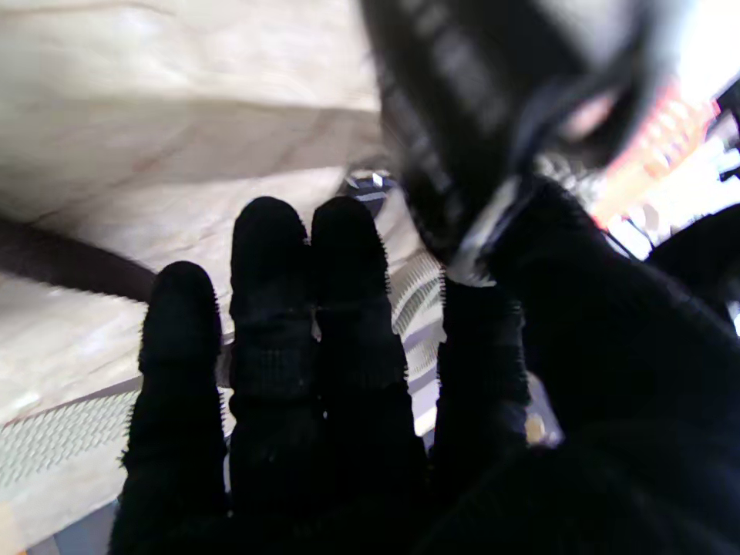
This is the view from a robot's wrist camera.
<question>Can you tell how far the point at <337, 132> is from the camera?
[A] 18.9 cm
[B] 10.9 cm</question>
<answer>A</answer>
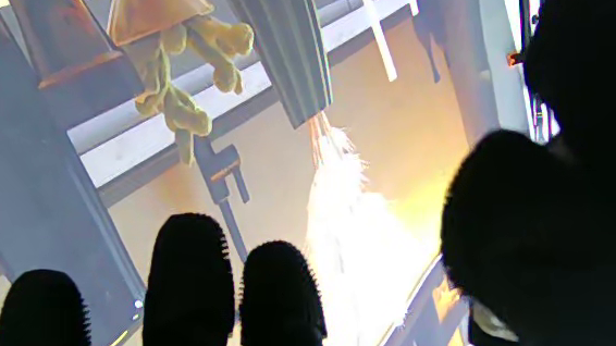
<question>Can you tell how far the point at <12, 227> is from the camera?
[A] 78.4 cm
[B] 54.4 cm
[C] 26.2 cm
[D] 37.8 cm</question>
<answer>D</answer>
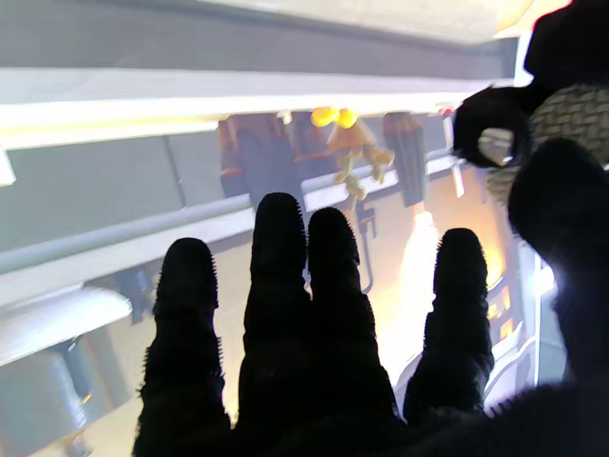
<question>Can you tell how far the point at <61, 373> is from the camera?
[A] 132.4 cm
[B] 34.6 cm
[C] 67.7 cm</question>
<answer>B</answer>
